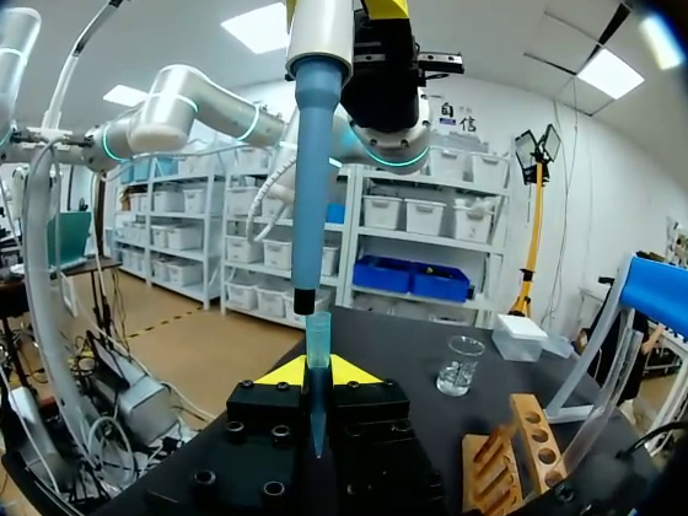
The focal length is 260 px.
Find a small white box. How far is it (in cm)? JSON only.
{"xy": [381, 209], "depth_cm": 181.8}
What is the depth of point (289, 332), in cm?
219.7
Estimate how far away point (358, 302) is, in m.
2.23
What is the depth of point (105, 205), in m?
3.90
